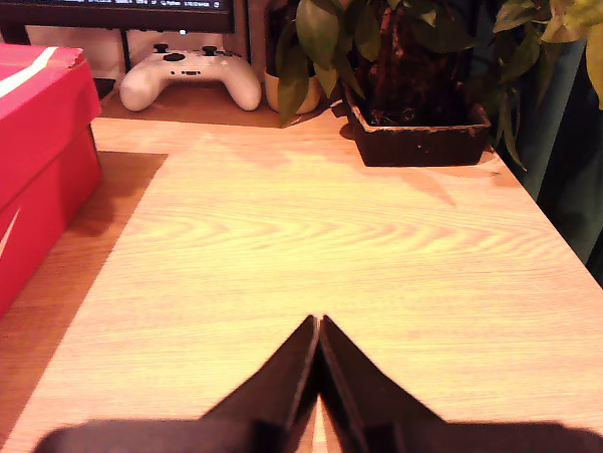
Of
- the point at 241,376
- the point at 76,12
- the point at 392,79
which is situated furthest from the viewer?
the point at 392,79

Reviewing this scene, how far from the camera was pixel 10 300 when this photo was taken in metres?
0.293

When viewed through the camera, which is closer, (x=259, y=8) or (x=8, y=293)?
(x=8, y=293)

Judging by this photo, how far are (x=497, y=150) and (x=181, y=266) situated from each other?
344mm

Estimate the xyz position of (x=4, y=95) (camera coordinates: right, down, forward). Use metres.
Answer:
(-0.184, -0.081, 0.289)

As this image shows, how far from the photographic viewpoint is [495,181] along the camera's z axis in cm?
42.1

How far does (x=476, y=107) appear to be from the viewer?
1.471 ft

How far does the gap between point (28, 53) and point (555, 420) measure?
41.6cm

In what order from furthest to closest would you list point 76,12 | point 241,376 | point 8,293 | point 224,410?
point 76,12
point 8,293
point 241,376
point 224,410

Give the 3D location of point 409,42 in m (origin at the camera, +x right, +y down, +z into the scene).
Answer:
(0.103, -0.175, 0.436)

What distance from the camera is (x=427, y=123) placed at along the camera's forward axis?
0.483m

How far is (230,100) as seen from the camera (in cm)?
56.2

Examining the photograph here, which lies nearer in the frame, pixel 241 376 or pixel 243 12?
pixel 241 376

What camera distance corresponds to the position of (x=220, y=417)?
0.078m

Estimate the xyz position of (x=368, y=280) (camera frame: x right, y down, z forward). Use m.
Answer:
(0.047, 0.038, 0.316)

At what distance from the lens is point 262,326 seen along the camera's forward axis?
282 mm

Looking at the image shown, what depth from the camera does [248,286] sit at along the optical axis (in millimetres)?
310

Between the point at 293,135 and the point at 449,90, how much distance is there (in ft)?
0.559

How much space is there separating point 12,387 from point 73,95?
20.2cm

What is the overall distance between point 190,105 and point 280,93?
120mm

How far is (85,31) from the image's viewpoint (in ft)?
1.784

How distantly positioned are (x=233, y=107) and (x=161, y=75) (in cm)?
8.7

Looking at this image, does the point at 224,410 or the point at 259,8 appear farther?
the point at 259,8
